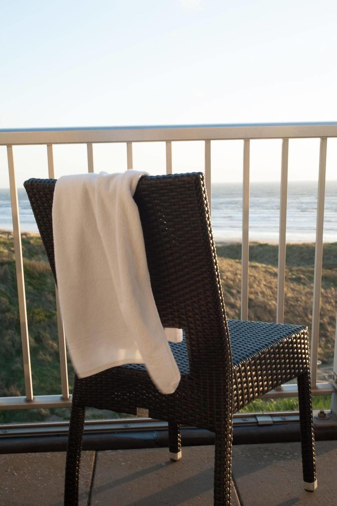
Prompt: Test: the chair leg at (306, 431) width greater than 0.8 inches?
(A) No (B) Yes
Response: B

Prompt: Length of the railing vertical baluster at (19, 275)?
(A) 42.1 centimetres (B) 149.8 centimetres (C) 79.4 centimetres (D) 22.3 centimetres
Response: C

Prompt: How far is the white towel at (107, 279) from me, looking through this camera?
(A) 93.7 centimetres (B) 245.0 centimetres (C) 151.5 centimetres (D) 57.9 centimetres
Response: C

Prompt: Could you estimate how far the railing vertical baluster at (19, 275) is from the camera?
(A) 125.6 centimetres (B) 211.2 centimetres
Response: B

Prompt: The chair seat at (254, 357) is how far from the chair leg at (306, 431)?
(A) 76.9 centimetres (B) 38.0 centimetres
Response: B

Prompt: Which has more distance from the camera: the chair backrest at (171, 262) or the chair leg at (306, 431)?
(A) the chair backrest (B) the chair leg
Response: B

